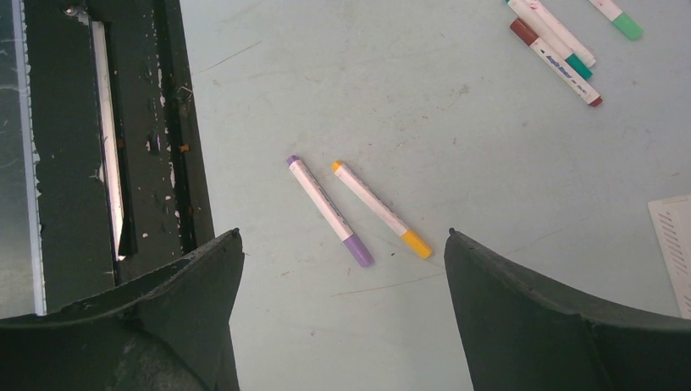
From where this photo was taken, how far away is pixel [199, 162], in mm? Tell me briefly.
Roughly 349 millimeters from the viewpoint.
In this image, which is closer: pixel [271, 294] or pixel [499, 24]? Tell me briefly.
Pixel [271, 294] is in front.
Report the point-to-point distance between the purple marker at [328, 209] and the yellow-capped marker at [380, 207]. Report lengths in mm. Tell me briefly.
Estimated: 48 millimeters.
How far into the scene is the yellow-capped marker at [380, 207], counting from the camera, in mm? Tell me briefly.
The yellow-capped marker at [380, 207] sits about 338 millimeters away.
What is the true 3D distance from pixel [5, 267] to pixel [199, 162], in mm? Tell me briefly.
I get 186 millimeters.
how far apart pixel [31, 188] and pixel [44, 123]
Report lengths in mm. Tell me briefly.
Roughly 60 millimeters.
Say whether the purple marker at [328, 209] is located less than 180 millimeters from the camera that shot this. Reply YES or NO.
NO
